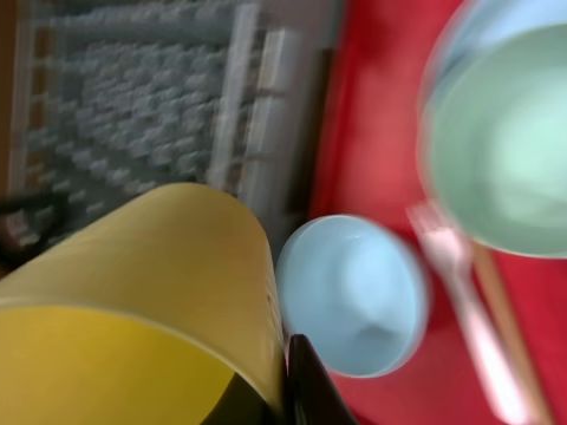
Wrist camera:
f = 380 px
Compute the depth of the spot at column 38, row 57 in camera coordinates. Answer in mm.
562 millimetres

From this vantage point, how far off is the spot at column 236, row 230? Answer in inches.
4.4 inches

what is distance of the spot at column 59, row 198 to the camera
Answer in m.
0.243 metres

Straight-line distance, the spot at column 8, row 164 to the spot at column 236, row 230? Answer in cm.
65.8 centimetres

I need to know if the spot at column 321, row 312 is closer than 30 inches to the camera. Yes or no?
yes

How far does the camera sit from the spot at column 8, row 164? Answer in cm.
60.6 centimetres

